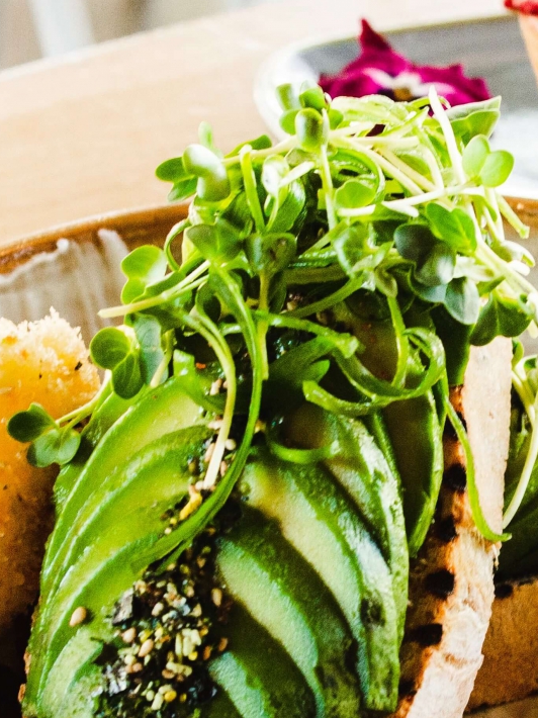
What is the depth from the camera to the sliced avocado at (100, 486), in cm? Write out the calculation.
Edge pixels: (45, 563), (207, 401)
Real size across the line of sight ≈ 4.3 cm
Apparent size = √((207 − 45)² + (563 − 401)²) = 229 px
Focal length ≈ 3350 px
Distance from the camera = focal length × real size ÷ apparent size = 3350 × 4.3 ÷ 229 = 62.9 cm
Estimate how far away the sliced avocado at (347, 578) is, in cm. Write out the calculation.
Edge pixels: (251, 456), (397, 699)
Real size across the line of sight ≈ 5.0 cm
Apparent size = √((397 − 251)² + (699 − 456)²) = 283 px
Distance from the camera = focal length × real size ÷ apparent size = 3350 × 5.0 ÷ 283 = 59.2 cm
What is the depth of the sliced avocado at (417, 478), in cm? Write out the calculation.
Edge pixels: (392, 402), (421, 545)
Real size across the line of sight ≈ 2.7 cm
Apparent size = √((421 − 392)² + (545 − 402)²) = 146 px
Distance from the camera = focal length × real size ÷ apparent size = 3350 × 2.7 ÷ 146 = 62.0 cm
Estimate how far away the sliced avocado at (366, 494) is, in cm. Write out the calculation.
Edge pixels: (291, 411), (407, 600)
Real size across the line of sight ≈ 4.0 cm
Apparent size = √((407 − 291)² + (600 − 411)²) = 222 px
Distance from the camera = focal length × real size ÷ apparent size = 3350 × 4.0 ÷ 222 = 60.4 cm
